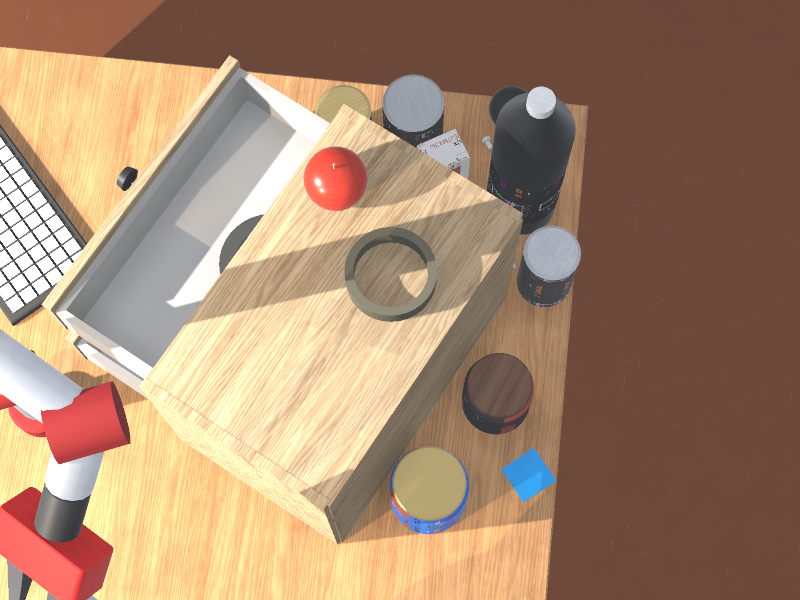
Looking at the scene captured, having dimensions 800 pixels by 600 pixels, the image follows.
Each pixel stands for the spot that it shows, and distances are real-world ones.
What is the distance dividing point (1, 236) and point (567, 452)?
1.20 meters

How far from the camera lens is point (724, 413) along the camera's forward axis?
2692 mm

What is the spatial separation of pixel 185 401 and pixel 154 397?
0.113 feet

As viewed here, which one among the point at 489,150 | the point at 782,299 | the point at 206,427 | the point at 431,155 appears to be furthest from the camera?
the point at 782,299

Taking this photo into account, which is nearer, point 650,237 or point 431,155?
point 431,155

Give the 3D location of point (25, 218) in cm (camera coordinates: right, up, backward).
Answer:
(-46.1, 10.0, -184.4)

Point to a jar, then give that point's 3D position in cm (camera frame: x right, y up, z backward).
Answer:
(497,393), at (11.1, -10.6, -169.9)

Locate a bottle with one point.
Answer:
(531,155)

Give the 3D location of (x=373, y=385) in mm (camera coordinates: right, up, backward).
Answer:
(-27, -86, -1505)

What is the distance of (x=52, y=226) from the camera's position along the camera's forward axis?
6.040 ft

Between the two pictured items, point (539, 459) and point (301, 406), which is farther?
point (539, 459)

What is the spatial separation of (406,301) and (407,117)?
0.33 m

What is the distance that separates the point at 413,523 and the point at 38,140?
2.252ft

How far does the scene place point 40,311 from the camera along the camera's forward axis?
1.83 m

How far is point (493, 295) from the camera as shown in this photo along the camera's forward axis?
5.574ft

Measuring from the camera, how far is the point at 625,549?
2.63 meters

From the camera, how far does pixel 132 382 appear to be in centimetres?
172.5

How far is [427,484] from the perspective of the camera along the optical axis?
166.3cm

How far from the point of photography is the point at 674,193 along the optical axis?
110.62 inches
